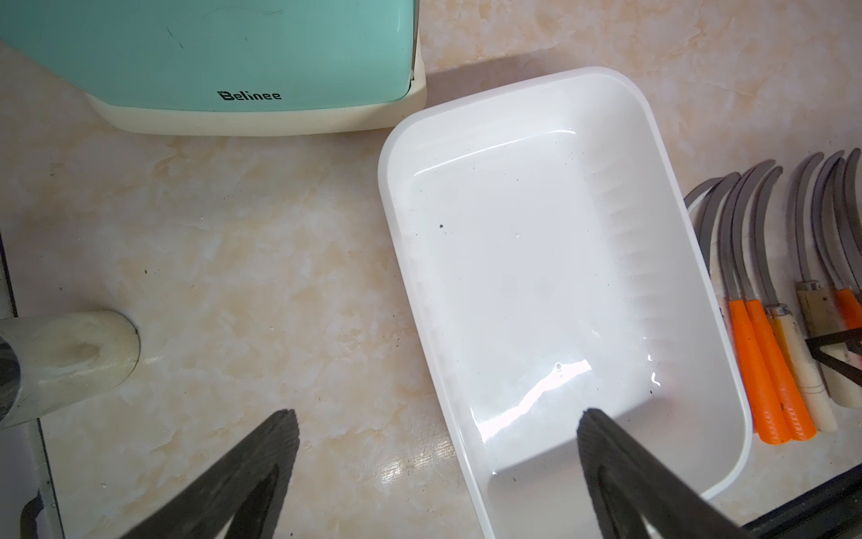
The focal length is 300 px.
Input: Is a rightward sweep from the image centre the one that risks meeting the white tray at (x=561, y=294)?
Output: yes
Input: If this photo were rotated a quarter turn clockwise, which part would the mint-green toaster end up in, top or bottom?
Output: top
